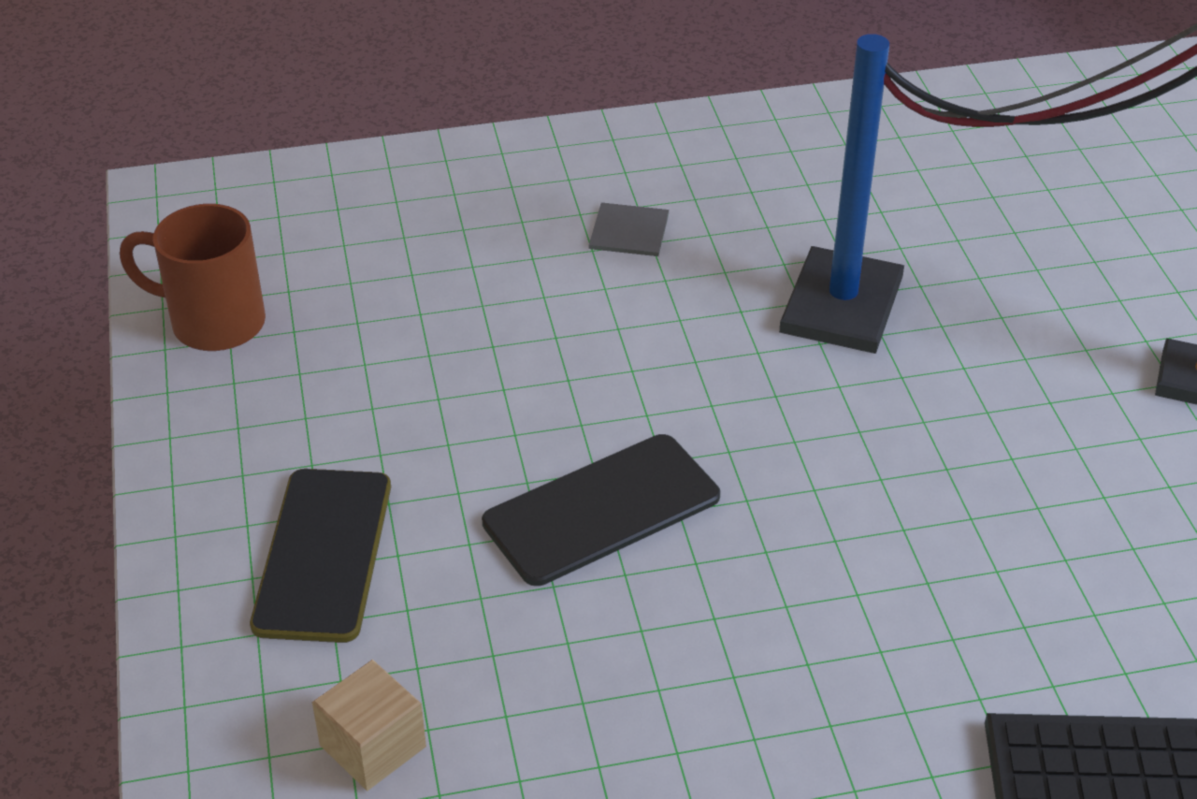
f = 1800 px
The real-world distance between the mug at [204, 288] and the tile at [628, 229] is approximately 0.34 m.
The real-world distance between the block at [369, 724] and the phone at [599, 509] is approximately 0.25 m.
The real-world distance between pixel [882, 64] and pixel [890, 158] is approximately 0.30 m.
